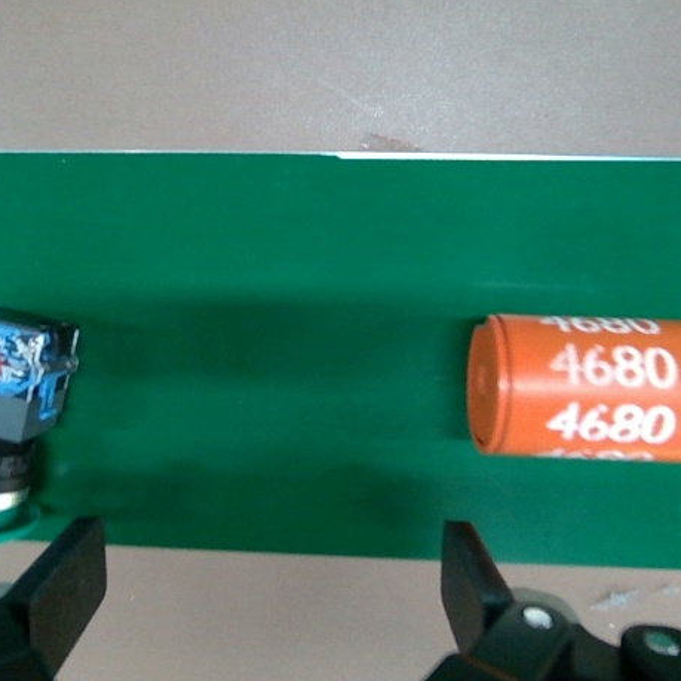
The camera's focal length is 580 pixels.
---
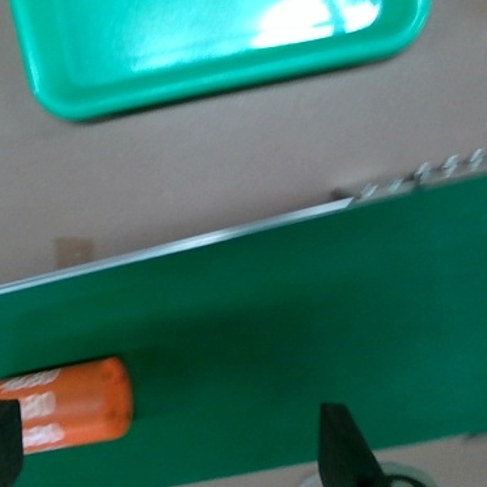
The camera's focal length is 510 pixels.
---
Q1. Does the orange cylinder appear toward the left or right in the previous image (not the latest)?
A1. Right.

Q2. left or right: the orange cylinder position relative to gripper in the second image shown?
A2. Left.

